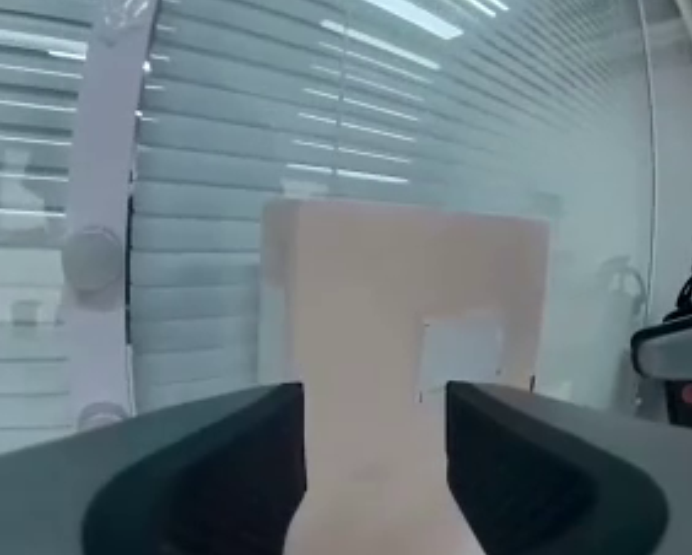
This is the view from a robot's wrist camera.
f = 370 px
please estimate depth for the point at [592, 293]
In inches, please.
It's about 23.4 inches away.
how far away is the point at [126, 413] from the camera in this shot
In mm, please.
200 millimetres or so.
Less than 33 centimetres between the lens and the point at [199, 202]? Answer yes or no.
yes
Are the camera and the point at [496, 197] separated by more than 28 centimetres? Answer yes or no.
yes
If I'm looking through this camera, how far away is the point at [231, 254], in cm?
Looks like 25.0 centimetres.
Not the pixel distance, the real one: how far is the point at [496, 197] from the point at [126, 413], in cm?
Roughly 40.4 centimetres in a straight line.
